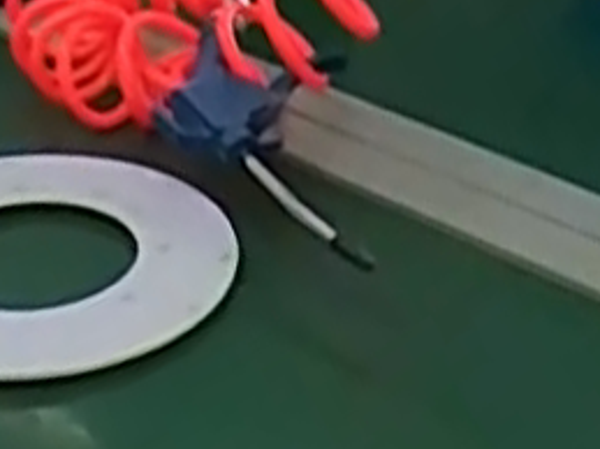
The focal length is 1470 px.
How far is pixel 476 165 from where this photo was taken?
0.80 meters

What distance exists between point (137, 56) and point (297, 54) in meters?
0.09

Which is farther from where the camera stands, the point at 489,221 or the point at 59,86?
the point at 59,86

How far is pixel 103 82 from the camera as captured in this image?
86.8 cm

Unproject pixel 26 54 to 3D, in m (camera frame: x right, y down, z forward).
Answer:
(-0.156, -0.097, 0.848)

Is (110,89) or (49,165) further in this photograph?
(110,89)

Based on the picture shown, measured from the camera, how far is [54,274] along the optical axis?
68.7 centimetres

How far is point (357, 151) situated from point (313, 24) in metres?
0.08

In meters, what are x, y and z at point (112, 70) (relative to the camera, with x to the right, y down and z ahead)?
(-0.109, -0.089, 0.863)

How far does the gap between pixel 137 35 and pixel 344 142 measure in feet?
0.44

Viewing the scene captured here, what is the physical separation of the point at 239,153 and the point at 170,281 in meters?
0.08

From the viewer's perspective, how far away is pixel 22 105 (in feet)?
3.21

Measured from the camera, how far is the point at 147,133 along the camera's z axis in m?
0.84

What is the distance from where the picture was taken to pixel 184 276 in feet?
2.27

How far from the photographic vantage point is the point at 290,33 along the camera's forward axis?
829 millimetres

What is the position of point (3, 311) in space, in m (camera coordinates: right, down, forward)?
(-0.133, 0.039, 0.668)

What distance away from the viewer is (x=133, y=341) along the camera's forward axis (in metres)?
0.65

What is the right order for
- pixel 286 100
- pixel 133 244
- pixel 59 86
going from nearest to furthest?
pixel 133 244
pixel 286 100
pixel 59 86

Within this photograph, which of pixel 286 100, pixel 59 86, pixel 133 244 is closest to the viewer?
pixel 133 244

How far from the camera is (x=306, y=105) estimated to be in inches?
31.71

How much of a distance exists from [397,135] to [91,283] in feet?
0.69

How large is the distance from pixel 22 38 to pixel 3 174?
0.11m

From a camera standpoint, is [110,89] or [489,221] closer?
[489,221]
